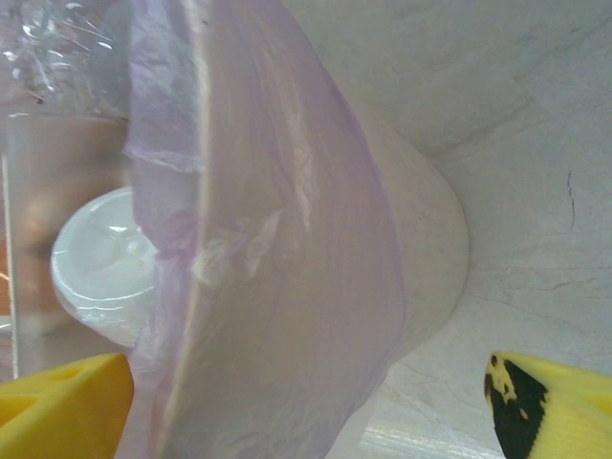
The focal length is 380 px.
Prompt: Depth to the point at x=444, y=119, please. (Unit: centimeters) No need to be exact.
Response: 35 centimetres.

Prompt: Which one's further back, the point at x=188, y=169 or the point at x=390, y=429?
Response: The point at x=390, y=429.

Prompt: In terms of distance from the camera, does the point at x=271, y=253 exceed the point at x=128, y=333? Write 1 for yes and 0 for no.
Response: 0

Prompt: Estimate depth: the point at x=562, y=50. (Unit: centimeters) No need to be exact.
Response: 29 centimetres.

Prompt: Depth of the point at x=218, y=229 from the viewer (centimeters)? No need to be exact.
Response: 8 centimetres.

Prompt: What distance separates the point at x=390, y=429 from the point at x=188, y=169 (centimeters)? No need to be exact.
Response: 36 centimetres.

